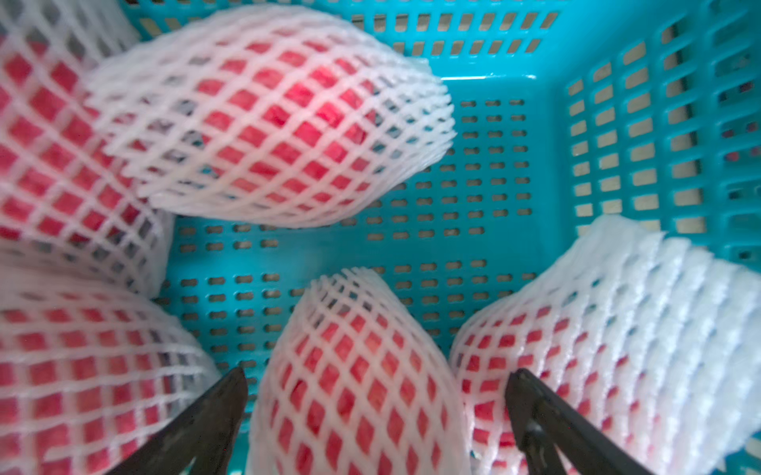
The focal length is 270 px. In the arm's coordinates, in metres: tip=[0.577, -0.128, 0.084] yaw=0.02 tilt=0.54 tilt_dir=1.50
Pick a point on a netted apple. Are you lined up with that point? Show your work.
Netted apple: pixel (354, 415)
Going straight down, the gripper lands at: (379, 385)
Gap right in the picture ~ -0.009 m
Gap up in the picture ~ 0.000 m
Picture right, in the arm's axes = (cos(yaw), sin(yaw)) = (cos(0.02), sin(0.02)) = (1.000, 0.020)
Picture up, in the arm's axes = (-sin(yaw), cos(yaw)) = (-0.020, 1.000)
Move = gap right * picture right + gap up * picture up = -0.009 * (1.000, 0.020) + 0.000 * (-0.020, 1.000) = (-0.009, 0.000) m
Goal = tip + move = (0.577, -0.128) + (-0.009, 0.000) = (0.568, -0.128) m
Distance to move = sqrt((-0.009)**2 + 0.000**2) = 0.009 m
Lined up (within 0.02 m)? 0.009 < 0.02, so yes
